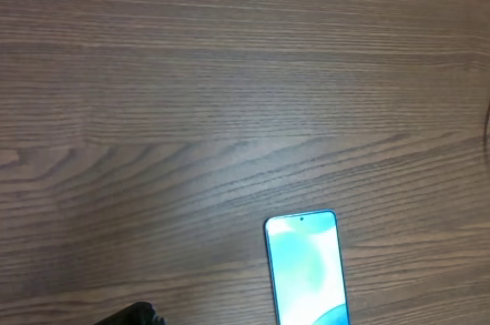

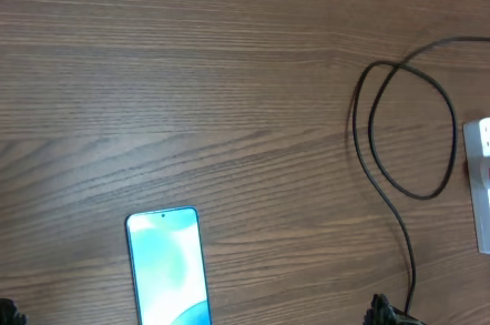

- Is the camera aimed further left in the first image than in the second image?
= yes
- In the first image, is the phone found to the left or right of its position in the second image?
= right
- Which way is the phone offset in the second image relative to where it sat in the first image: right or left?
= left
